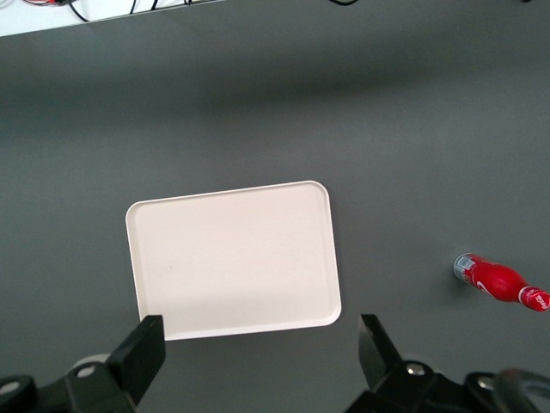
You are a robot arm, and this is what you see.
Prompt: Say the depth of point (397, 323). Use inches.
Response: 23.8 inches

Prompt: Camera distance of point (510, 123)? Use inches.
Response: 23.1 inches

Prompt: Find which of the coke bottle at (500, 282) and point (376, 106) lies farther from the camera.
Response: point (376, 106)

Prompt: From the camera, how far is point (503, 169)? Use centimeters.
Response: 58.9 centimeters

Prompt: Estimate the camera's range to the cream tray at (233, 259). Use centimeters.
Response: 61.7 centimeters

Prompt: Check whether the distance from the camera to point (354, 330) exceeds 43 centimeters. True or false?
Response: true

